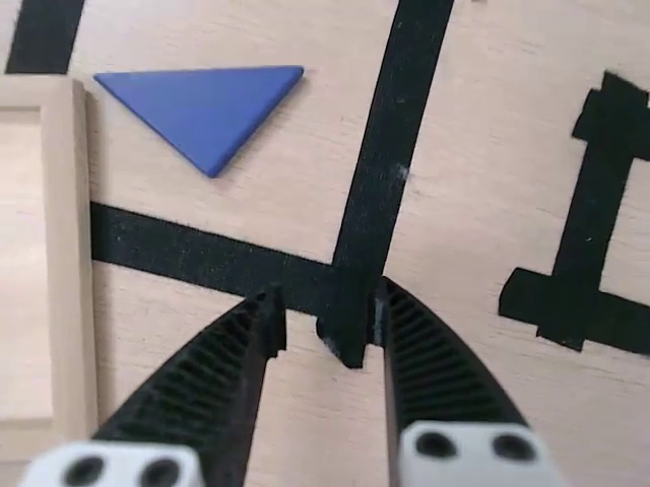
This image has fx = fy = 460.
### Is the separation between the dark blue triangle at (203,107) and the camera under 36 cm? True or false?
True

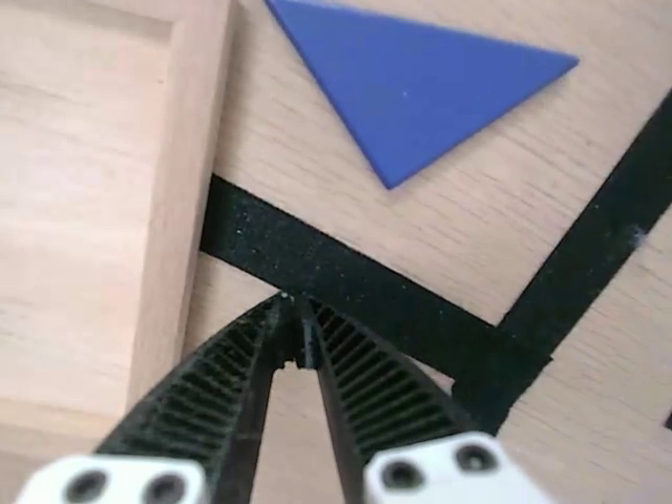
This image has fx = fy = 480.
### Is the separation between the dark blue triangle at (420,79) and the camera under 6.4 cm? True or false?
False

